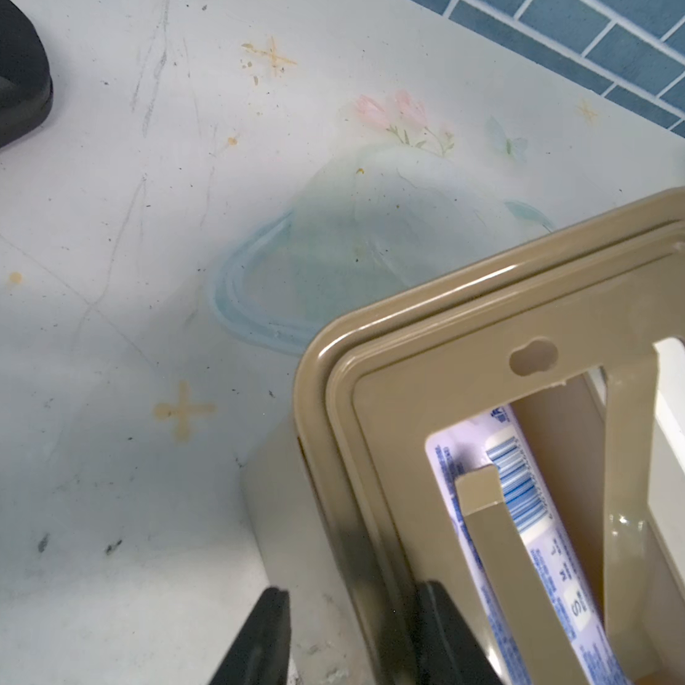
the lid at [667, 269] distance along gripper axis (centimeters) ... 4
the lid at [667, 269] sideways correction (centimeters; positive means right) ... +8
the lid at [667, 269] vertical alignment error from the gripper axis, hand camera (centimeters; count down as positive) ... -6
